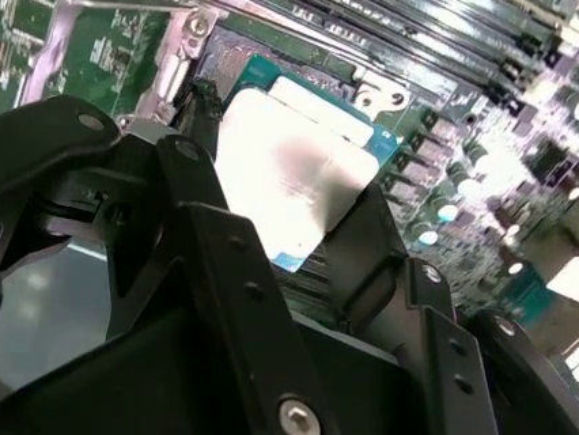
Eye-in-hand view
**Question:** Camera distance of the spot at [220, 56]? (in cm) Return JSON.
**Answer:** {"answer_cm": 19.8}

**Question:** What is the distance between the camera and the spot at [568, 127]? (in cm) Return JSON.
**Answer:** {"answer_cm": 22.9}

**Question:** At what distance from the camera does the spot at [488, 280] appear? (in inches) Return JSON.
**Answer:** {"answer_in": 10.7}

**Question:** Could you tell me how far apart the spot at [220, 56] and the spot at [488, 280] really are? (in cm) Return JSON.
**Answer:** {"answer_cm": 16.9}

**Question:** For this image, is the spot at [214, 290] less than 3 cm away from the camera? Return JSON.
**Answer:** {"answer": false}

